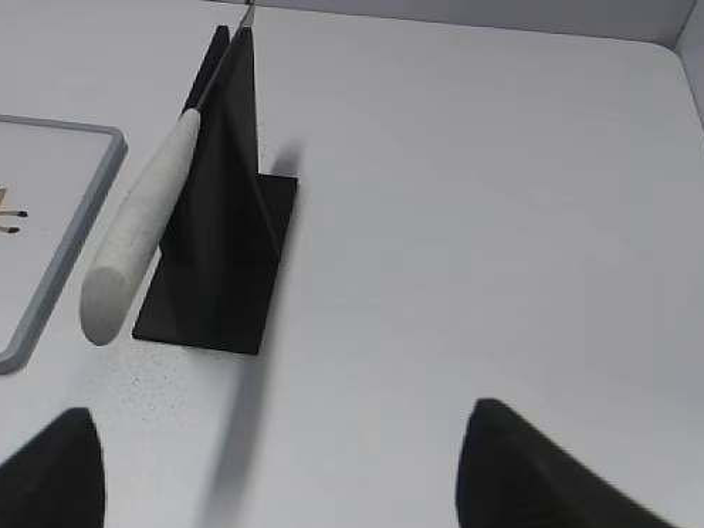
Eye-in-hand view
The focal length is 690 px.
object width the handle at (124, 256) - 1.9 centimeters
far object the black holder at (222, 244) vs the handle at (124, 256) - the black holder
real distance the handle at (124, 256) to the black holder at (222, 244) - 14.8 centimeters
